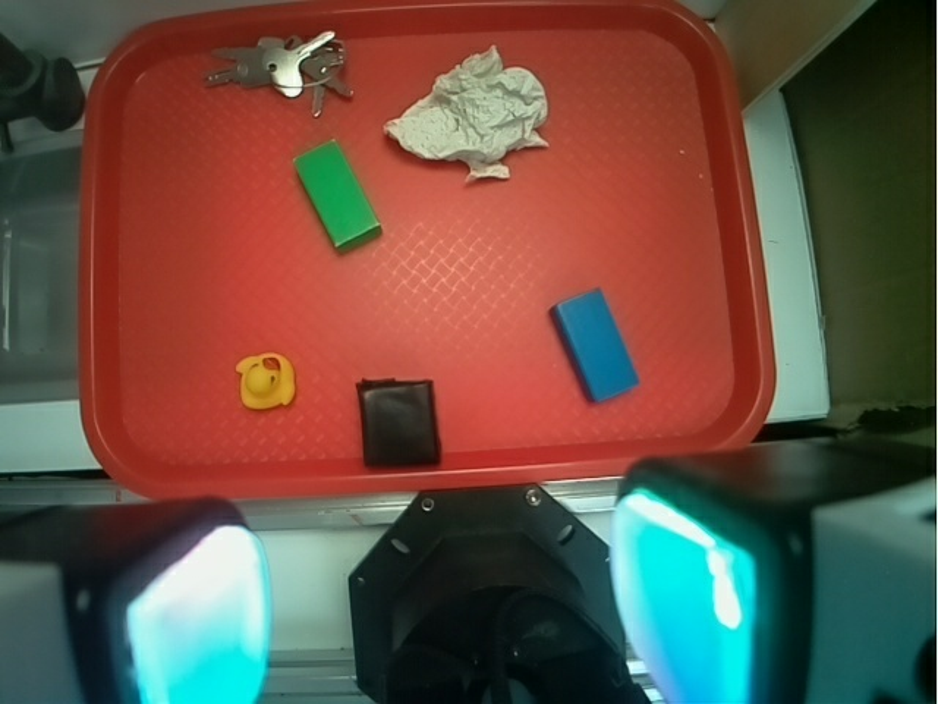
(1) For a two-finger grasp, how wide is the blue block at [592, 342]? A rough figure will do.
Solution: 4 centimetres.
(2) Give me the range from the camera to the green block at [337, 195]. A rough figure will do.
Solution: 29 centimetres.
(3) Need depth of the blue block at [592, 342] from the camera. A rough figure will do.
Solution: 29 centimetres.
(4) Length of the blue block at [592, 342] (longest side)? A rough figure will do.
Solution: 6 centimetres.
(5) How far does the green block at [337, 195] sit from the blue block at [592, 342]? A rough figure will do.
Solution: 18 centimetres.
